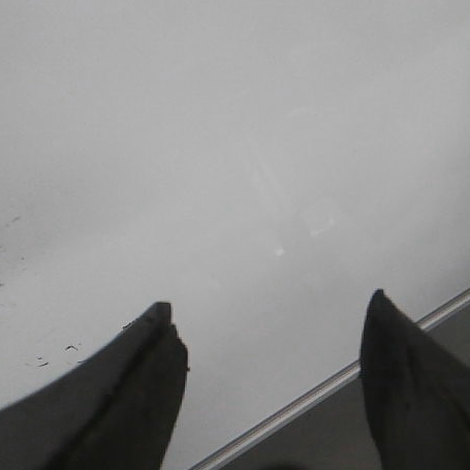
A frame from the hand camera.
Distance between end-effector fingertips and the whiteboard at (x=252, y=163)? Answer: 22.6 centimetres
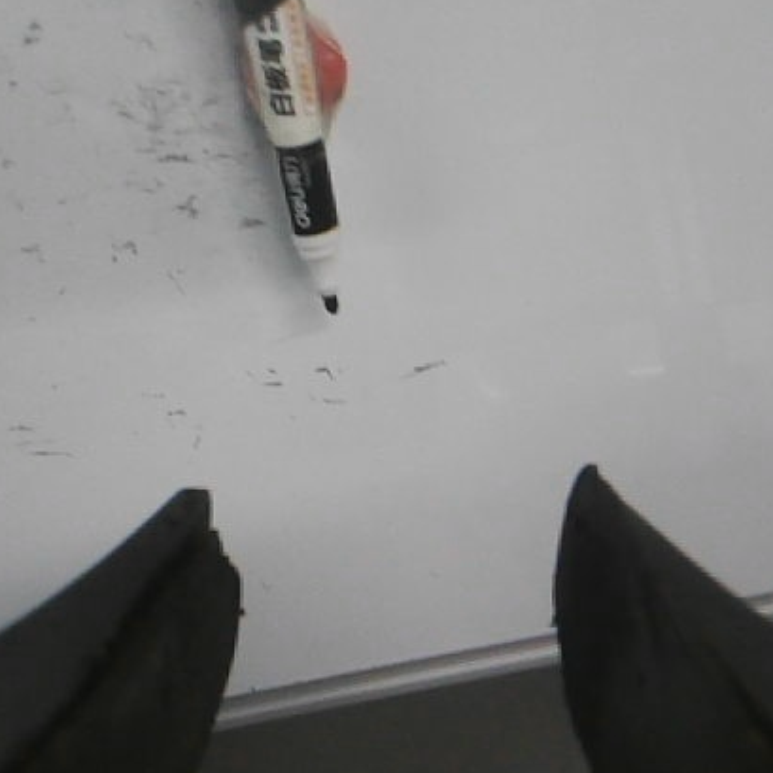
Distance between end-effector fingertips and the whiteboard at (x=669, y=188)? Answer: 22.5 centimetres
